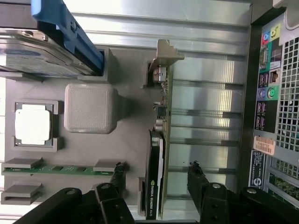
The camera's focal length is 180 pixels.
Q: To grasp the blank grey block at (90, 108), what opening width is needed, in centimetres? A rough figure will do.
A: 3 centimetres
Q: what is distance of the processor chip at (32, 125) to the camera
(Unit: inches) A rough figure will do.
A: 9 inches
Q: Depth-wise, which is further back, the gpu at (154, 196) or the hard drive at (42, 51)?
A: The gpu
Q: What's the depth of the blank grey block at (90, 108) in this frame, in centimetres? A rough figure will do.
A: 10 centimetres
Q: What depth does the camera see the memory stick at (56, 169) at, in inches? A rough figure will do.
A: 9 inches
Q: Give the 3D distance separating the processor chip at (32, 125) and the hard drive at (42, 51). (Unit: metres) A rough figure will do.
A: 0.14 metres
